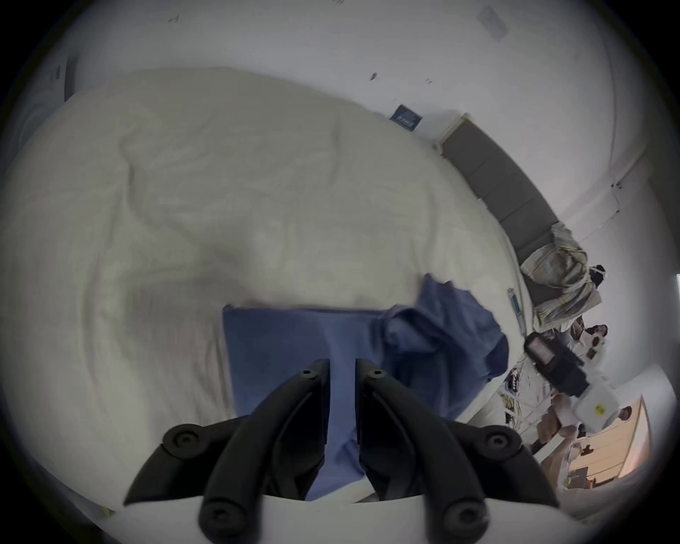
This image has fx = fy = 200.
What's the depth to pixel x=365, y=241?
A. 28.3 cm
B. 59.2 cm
A

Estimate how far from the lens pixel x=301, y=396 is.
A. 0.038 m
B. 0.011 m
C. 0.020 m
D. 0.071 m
D

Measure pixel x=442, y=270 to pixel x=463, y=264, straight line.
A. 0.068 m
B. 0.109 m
B

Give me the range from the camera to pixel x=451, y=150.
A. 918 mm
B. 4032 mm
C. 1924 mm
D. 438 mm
A

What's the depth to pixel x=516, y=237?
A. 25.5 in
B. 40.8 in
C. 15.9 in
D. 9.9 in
A

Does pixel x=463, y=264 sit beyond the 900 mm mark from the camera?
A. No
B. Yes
A

